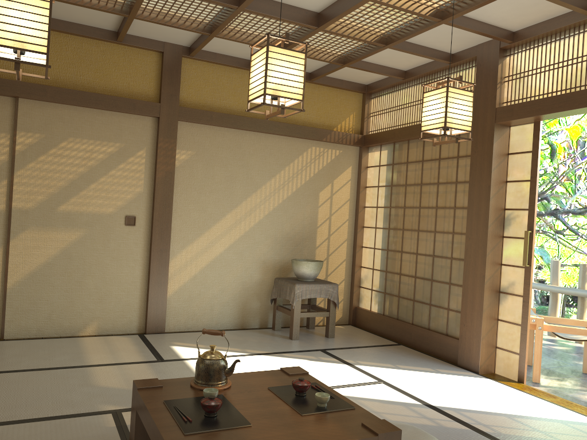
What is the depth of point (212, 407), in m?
2.27
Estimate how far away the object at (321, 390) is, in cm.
271.8
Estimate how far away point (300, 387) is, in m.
2.62
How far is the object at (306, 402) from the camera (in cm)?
263.2
